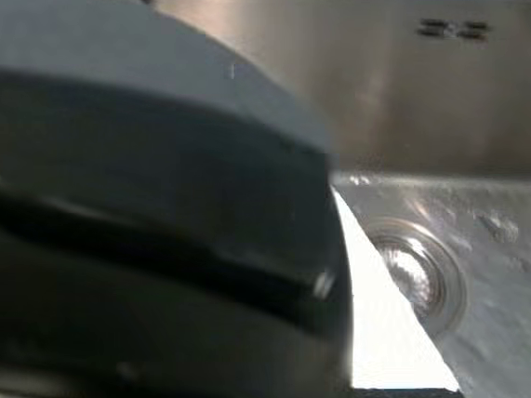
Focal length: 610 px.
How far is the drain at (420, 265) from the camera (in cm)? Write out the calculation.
True span: about 10.4 cm
Edge pixels: (391, 219), (455, 321)
Span in pixels = sqrt((455 - 391)^2 + (321 - 219)^2) = 120 px
Distance = focal length * true span / span in pixels = 610 * 10.4 / 120 = 52.9 cm
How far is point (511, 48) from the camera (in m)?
0.43
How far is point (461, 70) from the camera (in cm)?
45.0
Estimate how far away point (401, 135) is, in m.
0.52
